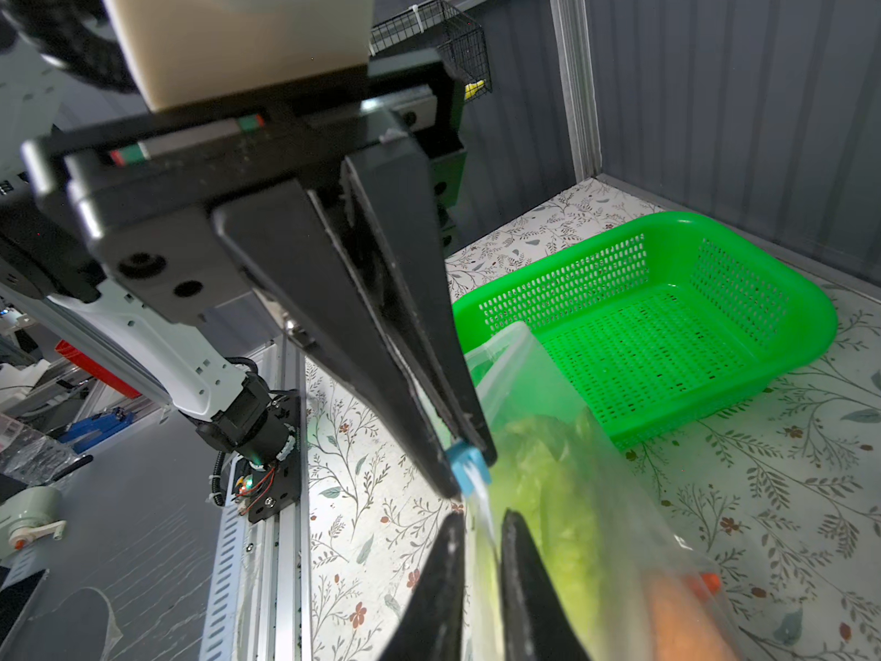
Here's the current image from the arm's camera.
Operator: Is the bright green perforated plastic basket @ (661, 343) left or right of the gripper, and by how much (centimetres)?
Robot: right: 23.0 cm
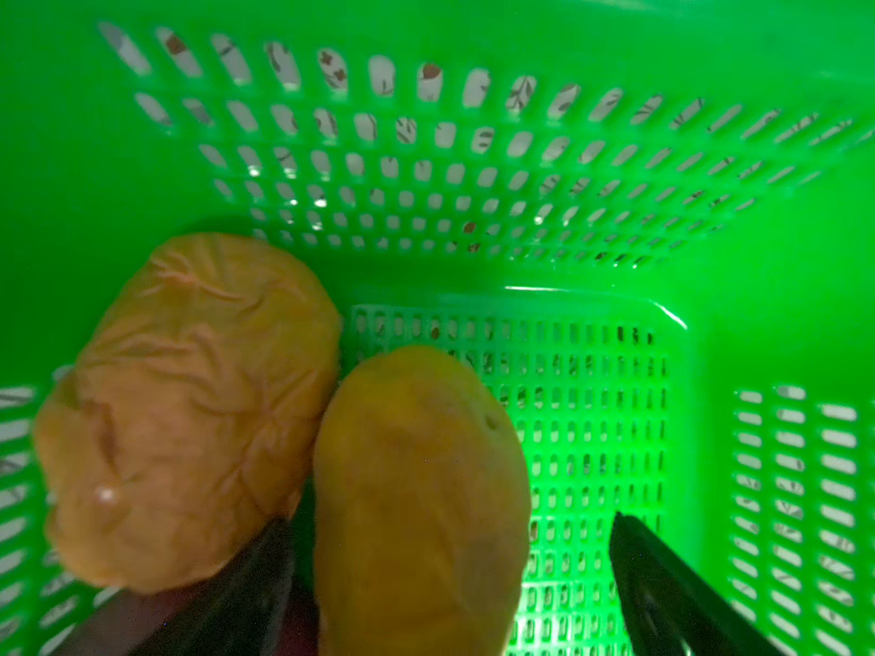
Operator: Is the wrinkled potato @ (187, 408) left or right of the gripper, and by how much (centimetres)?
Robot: left: 6.1 cm
